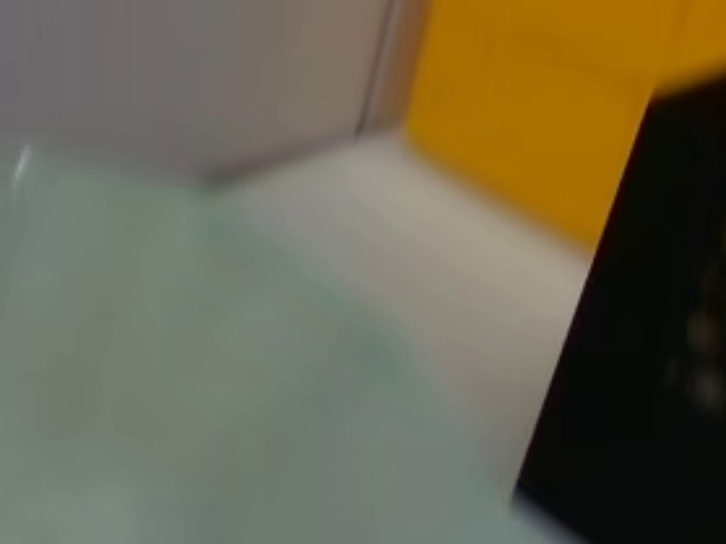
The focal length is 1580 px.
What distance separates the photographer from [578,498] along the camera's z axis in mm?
383

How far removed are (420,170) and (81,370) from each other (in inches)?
7.92

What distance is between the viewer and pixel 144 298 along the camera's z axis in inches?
14.34

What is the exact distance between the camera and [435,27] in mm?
521

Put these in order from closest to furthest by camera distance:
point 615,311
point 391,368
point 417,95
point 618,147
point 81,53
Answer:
point 391,368 → point 615,311 → point 81,53 → point 618,147 → point 417,95

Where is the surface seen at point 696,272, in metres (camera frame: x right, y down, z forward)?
(0.072, 0.000, 0.347)

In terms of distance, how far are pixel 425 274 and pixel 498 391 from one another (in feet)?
0.190

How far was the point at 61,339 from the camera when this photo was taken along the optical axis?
0.366m

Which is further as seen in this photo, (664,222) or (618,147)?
(618,147)

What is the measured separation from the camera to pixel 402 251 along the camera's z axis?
490mm

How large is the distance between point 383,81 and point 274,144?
5.4 cm

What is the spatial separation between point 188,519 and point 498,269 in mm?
174

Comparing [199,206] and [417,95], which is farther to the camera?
[417,95]

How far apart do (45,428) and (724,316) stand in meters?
0.155

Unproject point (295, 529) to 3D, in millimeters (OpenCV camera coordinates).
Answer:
(-14, 53, 328)

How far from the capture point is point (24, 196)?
1.208 feet

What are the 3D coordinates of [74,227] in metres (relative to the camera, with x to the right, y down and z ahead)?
(-0.067, -0.010, 0.368)

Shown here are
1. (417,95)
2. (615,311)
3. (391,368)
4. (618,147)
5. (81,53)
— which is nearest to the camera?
(391,368)

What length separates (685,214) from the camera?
34.5cm

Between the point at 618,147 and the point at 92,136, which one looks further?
the point at 618,147

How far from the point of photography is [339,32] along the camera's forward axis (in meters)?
0.512

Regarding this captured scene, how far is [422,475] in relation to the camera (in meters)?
0.316

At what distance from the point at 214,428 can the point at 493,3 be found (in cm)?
20.8
